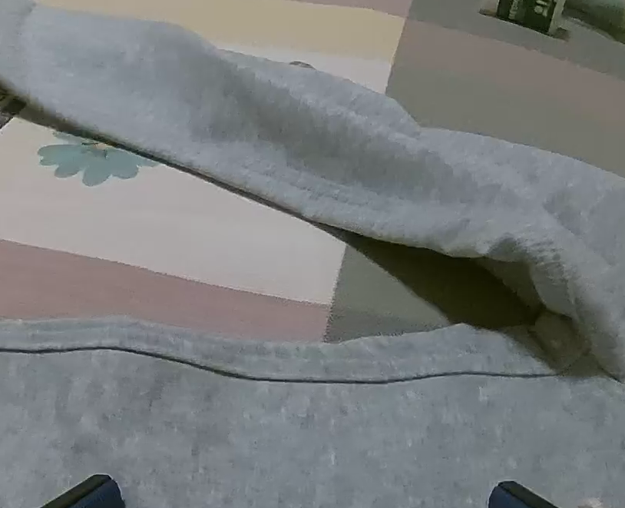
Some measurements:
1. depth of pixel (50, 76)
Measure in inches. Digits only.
13.0
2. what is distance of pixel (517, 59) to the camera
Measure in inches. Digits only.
17.5
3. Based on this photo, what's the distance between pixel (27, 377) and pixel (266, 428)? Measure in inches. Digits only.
3.2
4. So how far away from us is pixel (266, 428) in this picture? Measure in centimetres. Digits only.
16.6
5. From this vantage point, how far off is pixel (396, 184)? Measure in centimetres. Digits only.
23.7
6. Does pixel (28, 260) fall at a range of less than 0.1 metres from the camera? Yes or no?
No.
